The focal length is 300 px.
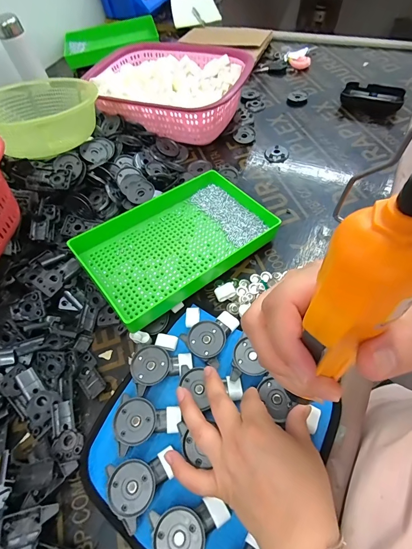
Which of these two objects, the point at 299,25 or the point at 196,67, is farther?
the point at 299,25

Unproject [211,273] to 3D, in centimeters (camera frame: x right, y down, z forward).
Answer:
(0.7, -0.2, 39.6)

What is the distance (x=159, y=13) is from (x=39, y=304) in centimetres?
95.2

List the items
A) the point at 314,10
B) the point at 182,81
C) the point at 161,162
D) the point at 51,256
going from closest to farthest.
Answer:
the point at 51,256
the point at 161,162
the point at 182,81
the point at 314,10

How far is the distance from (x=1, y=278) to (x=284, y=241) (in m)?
0.376

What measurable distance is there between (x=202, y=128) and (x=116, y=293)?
33.2 centimetres

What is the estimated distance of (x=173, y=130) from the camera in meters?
0.547

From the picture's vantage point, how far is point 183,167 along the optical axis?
0.551 metres

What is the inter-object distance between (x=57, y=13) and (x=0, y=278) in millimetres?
1501

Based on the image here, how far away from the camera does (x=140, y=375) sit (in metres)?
0.331

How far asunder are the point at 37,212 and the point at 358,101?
60.2 cm

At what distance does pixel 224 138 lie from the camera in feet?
1.869

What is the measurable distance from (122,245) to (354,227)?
0.352 m

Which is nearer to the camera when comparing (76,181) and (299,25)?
(76,181)

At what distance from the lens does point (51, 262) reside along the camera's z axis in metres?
0.408

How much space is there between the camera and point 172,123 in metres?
0.531

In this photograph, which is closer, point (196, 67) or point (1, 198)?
point (1, 198)

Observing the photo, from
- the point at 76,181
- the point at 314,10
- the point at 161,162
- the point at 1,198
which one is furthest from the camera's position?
the point at 314,10

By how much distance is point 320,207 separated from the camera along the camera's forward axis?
18.23 inches

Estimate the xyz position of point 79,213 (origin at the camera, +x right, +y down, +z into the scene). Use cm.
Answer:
(-19.1, -9.2, 45.7)

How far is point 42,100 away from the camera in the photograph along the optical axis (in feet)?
1.724

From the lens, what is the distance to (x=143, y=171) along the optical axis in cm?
50.8

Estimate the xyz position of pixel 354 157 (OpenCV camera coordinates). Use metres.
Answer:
(0.253, -0.199, 0.516)
